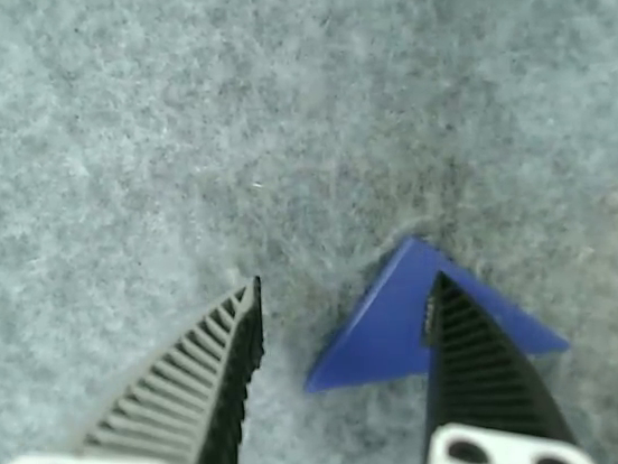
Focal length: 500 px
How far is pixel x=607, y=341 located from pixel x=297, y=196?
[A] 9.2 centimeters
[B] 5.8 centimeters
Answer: [A] 9.2 centimeters
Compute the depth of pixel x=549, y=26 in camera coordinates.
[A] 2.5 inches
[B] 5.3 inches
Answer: [B] 5.3 inches
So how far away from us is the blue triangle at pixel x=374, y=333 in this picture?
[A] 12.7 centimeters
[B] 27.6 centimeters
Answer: [A] 12.7 centimeters
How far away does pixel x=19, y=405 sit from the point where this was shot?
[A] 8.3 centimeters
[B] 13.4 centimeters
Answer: [B] 13.4 centimeters
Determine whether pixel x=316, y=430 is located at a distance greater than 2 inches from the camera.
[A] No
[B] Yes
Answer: [B] Yes
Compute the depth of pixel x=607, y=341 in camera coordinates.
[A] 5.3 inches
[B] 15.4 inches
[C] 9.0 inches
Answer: [A] 5.3 inches
